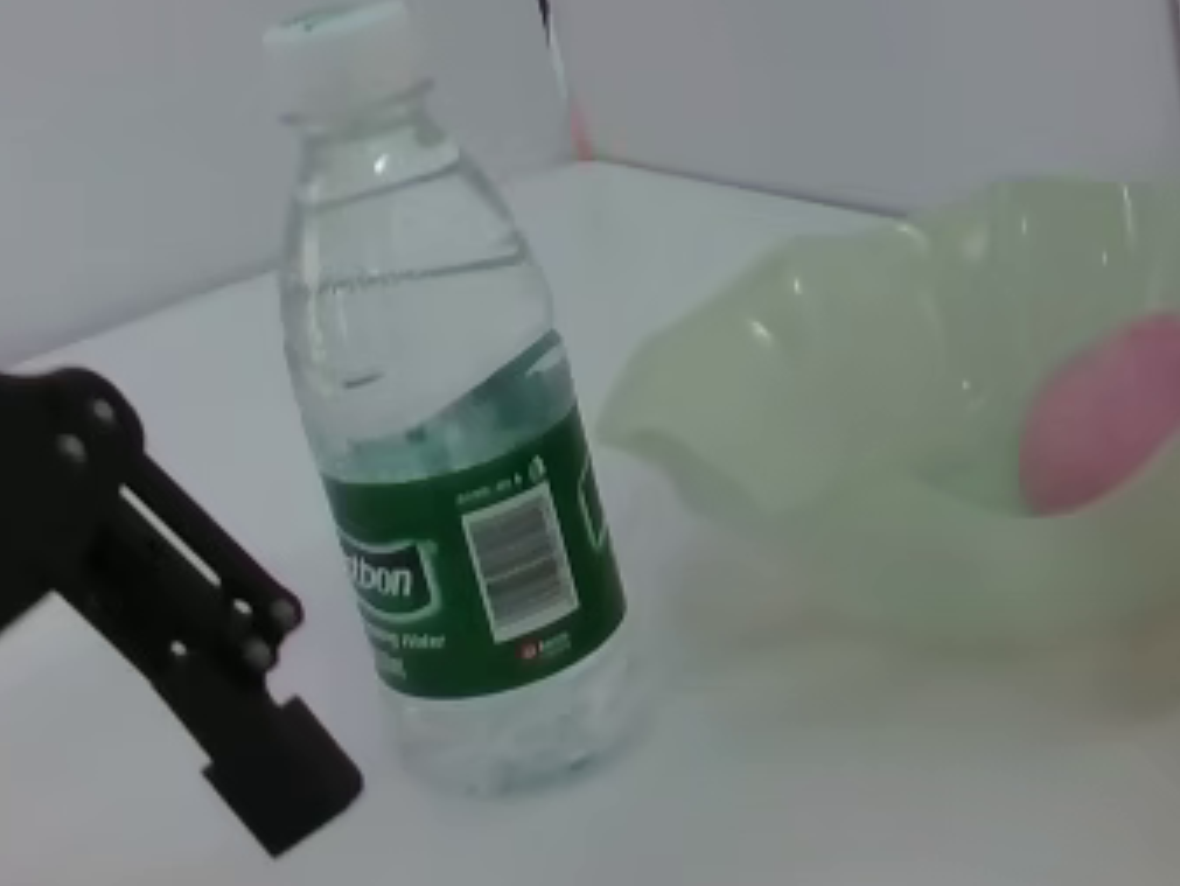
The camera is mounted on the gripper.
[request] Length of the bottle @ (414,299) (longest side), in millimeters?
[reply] 176 millimeters
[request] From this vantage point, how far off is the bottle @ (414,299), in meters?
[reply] 0.447 meters
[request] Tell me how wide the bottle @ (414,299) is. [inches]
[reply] 2.3 inches
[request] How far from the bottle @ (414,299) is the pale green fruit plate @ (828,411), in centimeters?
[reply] 17.5 centimeters
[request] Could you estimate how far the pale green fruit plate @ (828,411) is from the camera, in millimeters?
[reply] 590 millimeters
